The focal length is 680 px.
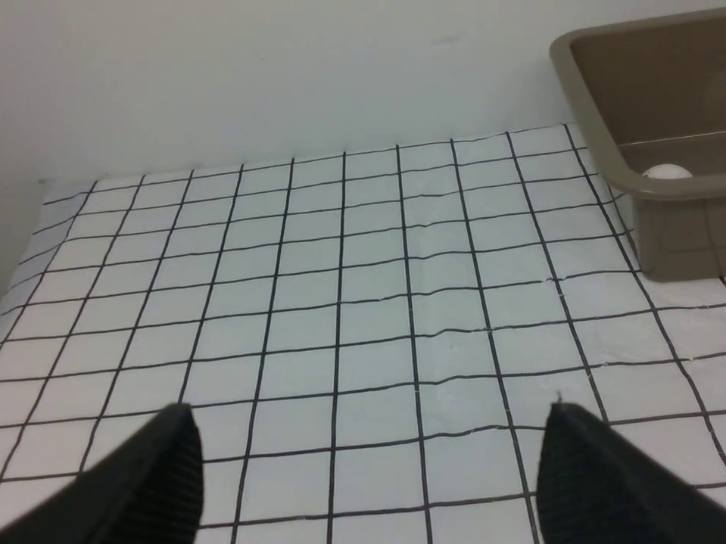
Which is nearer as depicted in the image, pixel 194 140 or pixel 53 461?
pixel 53 461

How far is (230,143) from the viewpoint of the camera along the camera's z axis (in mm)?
634

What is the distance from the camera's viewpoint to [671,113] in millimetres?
541

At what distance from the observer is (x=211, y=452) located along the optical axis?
38.1cm

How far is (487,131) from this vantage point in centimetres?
61.6

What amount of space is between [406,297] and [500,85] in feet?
0.773

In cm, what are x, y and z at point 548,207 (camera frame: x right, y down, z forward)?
(13.9, -4.8, 51.4)

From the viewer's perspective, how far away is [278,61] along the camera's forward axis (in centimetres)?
58.2

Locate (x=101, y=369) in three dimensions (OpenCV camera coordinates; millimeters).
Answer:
(-172, 65, 450)

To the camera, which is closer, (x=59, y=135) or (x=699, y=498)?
(x=699, y=498)

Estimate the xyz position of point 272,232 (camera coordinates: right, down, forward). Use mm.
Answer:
(-73, -32, 547)

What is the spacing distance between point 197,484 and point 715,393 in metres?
0.326

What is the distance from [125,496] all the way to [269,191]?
1.716 ft

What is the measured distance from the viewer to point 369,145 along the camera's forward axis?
629 millimetres

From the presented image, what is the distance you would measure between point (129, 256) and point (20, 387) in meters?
0.140

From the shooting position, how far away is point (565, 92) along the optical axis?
1.505ft

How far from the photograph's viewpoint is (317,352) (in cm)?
43.0

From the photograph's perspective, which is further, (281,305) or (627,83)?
(627,83)

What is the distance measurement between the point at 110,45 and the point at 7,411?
31.5 cm

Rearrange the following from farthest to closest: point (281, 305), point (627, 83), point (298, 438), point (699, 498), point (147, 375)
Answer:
point (627, 83) > point (281, 305) > point (147, 375) > point (298, 438) > point (699, 498)

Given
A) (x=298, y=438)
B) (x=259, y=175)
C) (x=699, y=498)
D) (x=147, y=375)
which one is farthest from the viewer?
(x=259, y=175)

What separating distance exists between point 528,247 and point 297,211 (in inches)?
7.61

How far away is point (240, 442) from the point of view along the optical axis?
38.4 centimetres
